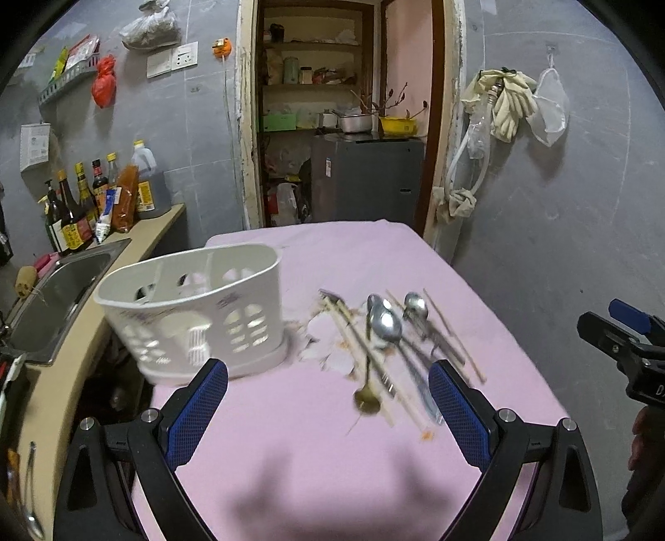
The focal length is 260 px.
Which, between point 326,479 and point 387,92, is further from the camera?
point 387,92

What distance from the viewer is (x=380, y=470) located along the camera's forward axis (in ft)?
0.596

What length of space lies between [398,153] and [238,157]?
808 millimetres

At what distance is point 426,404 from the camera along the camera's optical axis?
0.760ft

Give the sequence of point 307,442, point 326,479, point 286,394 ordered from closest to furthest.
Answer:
point 326,479 < point 307,442 < point 286,394

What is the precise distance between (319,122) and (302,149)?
259 millimetres

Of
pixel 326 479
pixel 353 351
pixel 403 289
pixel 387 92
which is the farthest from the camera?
pixel 387 92

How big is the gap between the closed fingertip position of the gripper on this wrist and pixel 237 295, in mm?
106

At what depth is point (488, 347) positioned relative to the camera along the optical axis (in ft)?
0.956

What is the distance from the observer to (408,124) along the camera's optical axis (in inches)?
43.68

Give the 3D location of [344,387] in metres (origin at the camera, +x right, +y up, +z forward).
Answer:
(0.017, -0.102, 0.254)

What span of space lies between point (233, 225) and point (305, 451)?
0.775 metres

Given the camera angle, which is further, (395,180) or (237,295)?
(395,180)

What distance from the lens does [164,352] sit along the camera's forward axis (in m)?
0.206

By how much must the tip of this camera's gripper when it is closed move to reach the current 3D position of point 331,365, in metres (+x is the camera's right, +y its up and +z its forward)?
(0.003, -0.048, 0.145)

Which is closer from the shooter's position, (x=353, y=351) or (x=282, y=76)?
(x=353, y=351)

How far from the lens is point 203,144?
62.1cm

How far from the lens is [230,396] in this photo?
0.788 ft

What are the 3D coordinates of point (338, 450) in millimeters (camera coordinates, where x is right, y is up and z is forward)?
(9, -144, 199)

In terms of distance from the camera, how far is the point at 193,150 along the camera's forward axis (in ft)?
2.044

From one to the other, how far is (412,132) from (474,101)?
0.631 metres

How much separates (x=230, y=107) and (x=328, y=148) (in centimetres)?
64.9

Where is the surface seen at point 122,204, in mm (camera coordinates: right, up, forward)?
(-597, 248, 533)

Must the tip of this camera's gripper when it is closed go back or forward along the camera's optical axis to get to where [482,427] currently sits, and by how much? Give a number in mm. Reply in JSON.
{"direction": "back", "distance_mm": 70}

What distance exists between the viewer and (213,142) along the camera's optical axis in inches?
24.68

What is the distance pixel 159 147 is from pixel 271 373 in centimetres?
77.6

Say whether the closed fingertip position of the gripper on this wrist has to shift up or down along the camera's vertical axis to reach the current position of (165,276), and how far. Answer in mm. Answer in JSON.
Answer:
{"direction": "up", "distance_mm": 49}
